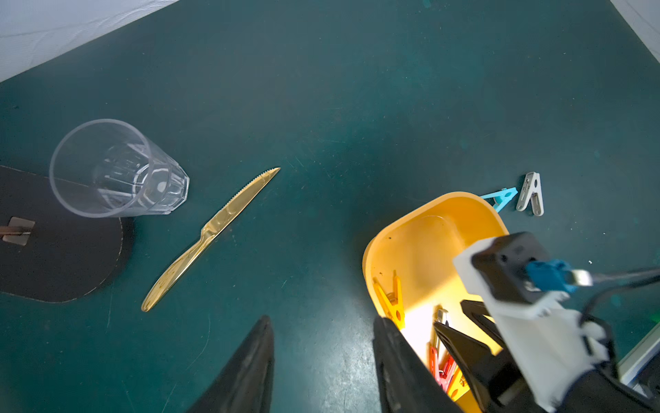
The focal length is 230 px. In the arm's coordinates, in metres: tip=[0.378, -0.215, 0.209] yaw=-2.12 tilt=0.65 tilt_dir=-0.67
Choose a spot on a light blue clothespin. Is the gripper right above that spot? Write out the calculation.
Light blue clothespin: at (499, 199)
Going straight down, the gripper lands at: (314, 274)
Error right in the picture ~ 0.254 m
Error up in the picture ~ 0.090 m
Picture right, in the arm's axes = (cos(yaw), sin(yaw)) = (cos(-2.12), sin(-2.12)) = (-0.522, -0.853)
Picture up, in the arm's axes = (-sin(yaw), cos(yaw)) = (0.853, -0.522)
Move = error right * picture right + error up * picture up = 0.254 * (-0.522, -0.853) + 0.090 * (0.853, -0.522) = (-0.056, -0.264) m
New position = tip + move = (0.378, -0.215) + (-0.056, -0.264) = (0.322, -0.479) m
Length of the move = sqrt((-0.056)**2 + (-0.264)**2) = 0.270 m
Lined up (within 0.02 m)? 0.270 >= 0.02, so no
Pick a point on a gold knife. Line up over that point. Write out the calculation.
Gold knife: at (211, 238)
Going straight down, the gripper lands at: (314, 274)
Error right in the picture ~ -0.127 m
Error up in the picture ~ 0.042 m
Picture right, in the arm's axes = (cos(yaw), sin(yaw)) = (cos(-2.12), sin(-2.12)) = (-0.522, -0.853)
Picture up, in the arm's axes = (-sin(yaw), cos(yaw)) = (0.853, -0.522)
Move = error right * picture right + error up * picture up = -0.127 * (-0.522, -0.853) + 0.042 * (0.853, -0.522) = (0.102, 0.086) m
New position = tip + move = (0.378, -0.215) + (0.102, 0.086) = (0.480, -0.129) m
Length of the move = sqrt(0.102**2 + 0.086**2) = 0.133 m
Lined up to begin with (within 0.02 m)? 0.133 >= 0.02, so no
